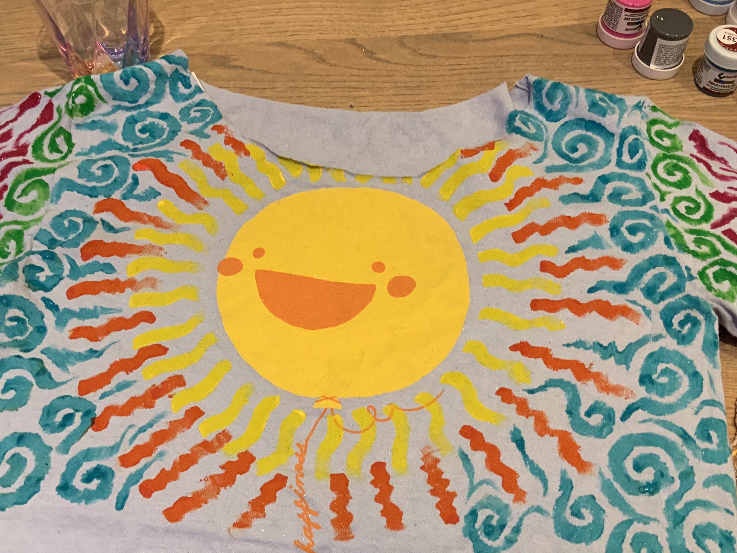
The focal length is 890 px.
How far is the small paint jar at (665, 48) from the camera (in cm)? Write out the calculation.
Opposite edges: (675, 9), (650, 78)
Actual span ≈ 6.9 cm
Span in the image = √((675 - 650)² + (78 - 9)²) = 73 px
Distance = focal length · actual span / span in the image = 890 · 6.9 / 73 = 84.1 cm
